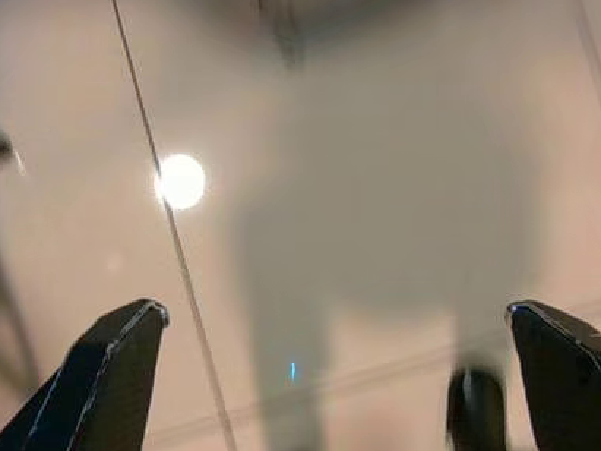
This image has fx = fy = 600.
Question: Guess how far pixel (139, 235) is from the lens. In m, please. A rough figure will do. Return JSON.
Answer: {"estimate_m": 0.71}

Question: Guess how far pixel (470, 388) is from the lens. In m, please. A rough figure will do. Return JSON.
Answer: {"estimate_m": 0.68}

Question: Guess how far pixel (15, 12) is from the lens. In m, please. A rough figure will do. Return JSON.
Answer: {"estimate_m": 0.79}

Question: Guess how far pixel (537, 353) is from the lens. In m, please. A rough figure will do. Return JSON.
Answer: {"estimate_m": 0.10}

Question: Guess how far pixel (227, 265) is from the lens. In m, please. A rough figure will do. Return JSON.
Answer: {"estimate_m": 0.71}

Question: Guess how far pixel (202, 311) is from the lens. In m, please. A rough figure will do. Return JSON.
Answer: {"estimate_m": 0.71}

